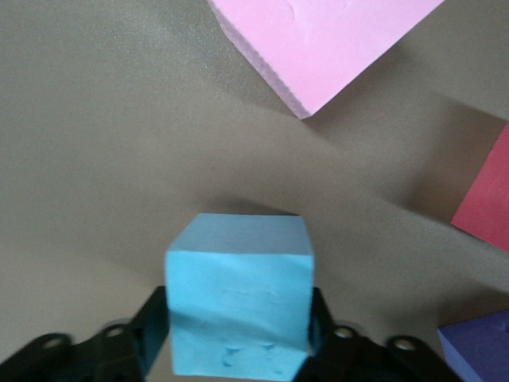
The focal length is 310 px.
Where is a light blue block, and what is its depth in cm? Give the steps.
Pixel: (239, 270)
Edges: (167, 295), (310, 298)
Apparent size = sqrt((310 - 167)^2 + (298 - 295)^2) = 143 px
Real size ≈ 5.7 cm
Distance from the camera = focal length * real size / apparent size = 310 * 5.7 / 143 = 12.4 cm
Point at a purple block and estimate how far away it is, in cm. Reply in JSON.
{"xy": [474, 344], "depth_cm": 17.2}
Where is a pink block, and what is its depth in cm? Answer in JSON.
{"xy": [308, 47], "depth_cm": 10.6}
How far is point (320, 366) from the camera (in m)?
0.087
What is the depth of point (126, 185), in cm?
18.0
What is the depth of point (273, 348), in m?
0.127
